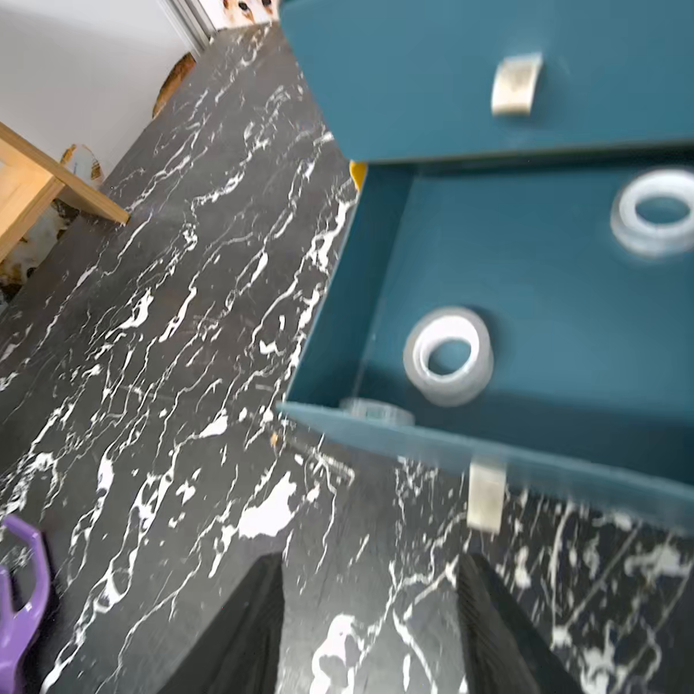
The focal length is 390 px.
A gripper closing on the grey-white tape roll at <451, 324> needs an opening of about 4.7 cm.
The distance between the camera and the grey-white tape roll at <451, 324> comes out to 22.2 cm.
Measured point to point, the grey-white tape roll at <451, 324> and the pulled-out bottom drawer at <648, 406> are 10.1 cm apart.
